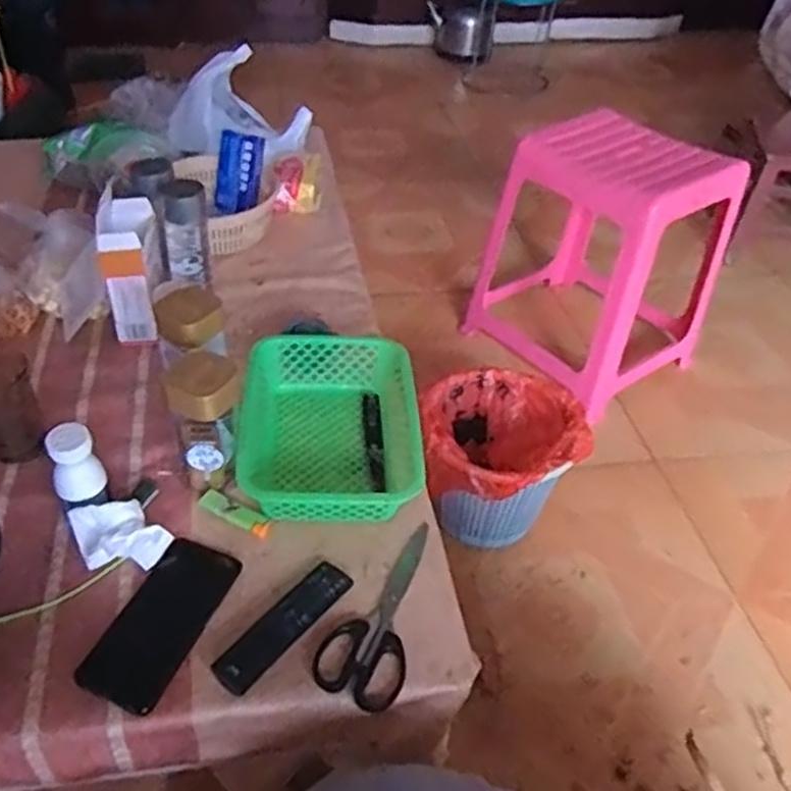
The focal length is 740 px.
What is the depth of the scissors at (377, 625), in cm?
67.4
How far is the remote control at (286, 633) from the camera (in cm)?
65.4
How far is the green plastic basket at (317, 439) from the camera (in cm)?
81.0
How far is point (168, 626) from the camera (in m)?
0.668
